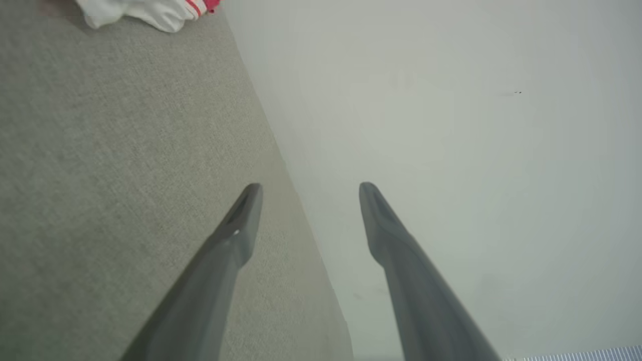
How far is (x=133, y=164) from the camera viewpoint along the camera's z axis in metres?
0.154

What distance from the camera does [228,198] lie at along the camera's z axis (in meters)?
0.240

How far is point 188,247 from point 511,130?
0.728m

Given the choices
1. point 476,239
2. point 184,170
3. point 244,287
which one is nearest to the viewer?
point 184,170

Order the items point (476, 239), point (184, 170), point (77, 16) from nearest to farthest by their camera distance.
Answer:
1. point (77, 16)
2. point (184, 170)
3. point (476, 239)

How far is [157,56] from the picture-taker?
19.1 centimetres

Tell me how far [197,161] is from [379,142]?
1.643ft

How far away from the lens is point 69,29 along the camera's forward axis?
13.0 cm

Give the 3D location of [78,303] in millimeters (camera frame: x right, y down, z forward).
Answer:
(-119, 65, 114)

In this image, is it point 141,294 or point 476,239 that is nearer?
point 141,294

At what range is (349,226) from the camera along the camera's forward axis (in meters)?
0.766

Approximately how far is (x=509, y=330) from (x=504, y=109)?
90.6 cm

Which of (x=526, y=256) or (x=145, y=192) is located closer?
(x=145, y=192)

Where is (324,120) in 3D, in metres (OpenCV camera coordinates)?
(0.013, -0.132, 0.616)

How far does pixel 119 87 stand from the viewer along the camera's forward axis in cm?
15.4

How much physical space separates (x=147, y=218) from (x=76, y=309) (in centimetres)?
5.8

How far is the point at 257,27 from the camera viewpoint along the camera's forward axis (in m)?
0.534

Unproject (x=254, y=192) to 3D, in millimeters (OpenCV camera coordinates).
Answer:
(-26, 8, 97)

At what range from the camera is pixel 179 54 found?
21.7cm

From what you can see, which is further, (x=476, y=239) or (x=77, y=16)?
(x=476, y=239)

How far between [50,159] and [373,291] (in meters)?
0.963

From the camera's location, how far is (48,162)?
4.42 inches

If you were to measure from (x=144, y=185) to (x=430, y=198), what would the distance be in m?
0.698
